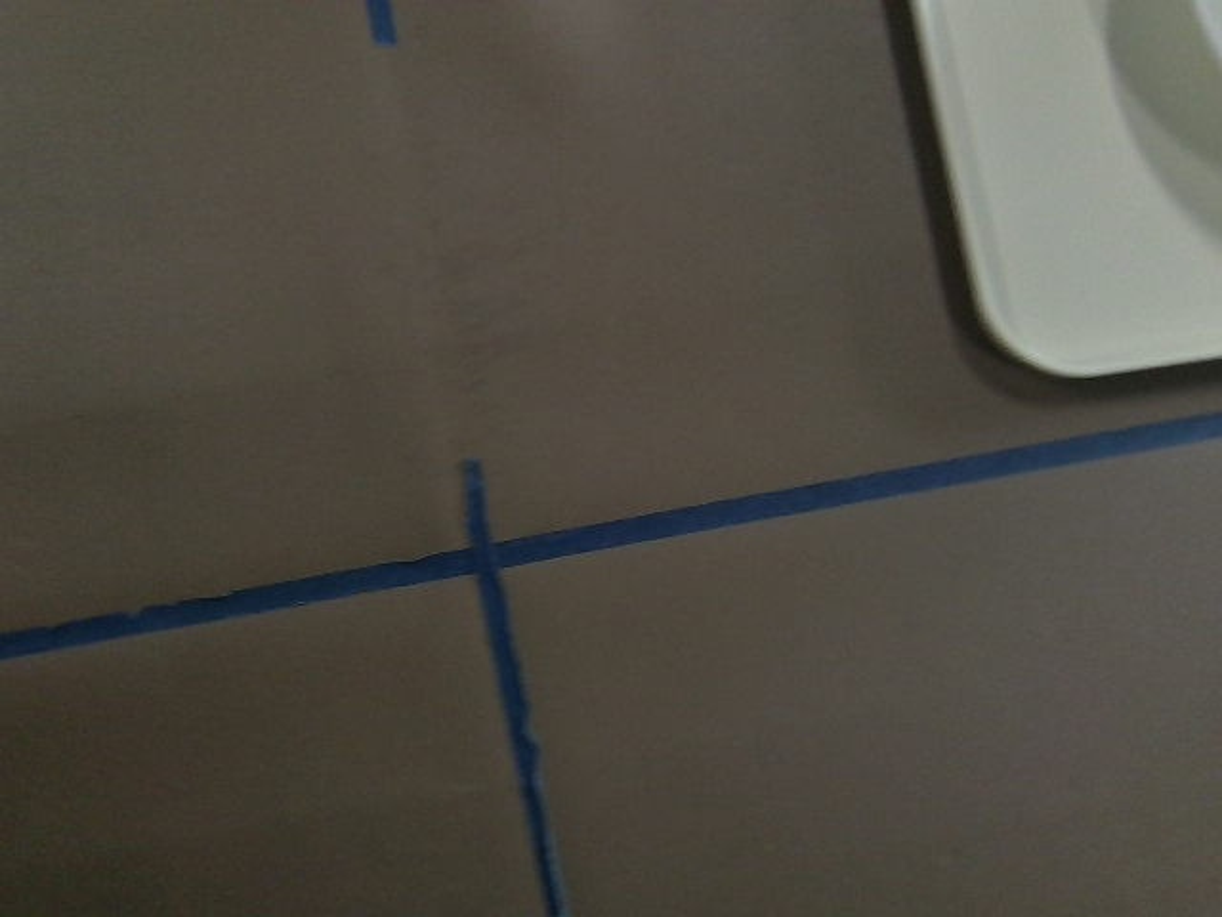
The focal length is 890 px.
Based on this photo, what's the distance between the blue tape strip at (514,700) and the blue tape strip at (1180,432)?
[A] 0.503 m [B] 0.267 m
B
